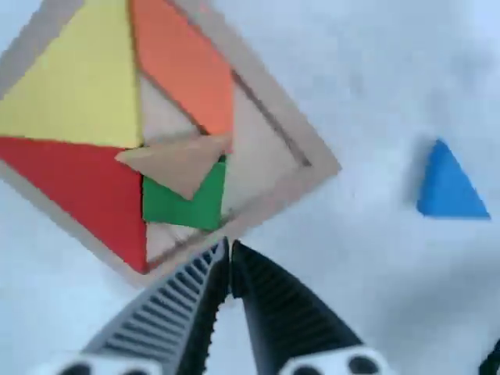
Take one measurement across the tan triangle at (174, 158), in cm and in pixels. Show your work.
True span ≈ 2.4 cm
Edges: (172, 138), (179, 194)
Apparent span = √((179 − 172)² + (194 − 138)²) = 56 px
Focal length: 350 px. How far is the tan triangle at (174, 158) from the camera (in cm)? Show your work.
Distance = focal length × true span / apparent span = 350 × 2.4 / 56 = 15.0 cm
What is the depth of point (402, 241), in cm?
17.7
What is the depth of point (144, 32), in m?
0.127
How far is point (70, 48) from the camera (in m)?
0.130
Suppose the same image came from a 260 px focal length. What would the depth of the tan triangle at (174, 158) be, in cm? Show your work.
Distance = focal length × true span / apparent span = 260 × 2.4 / 56 = 11.1 cm
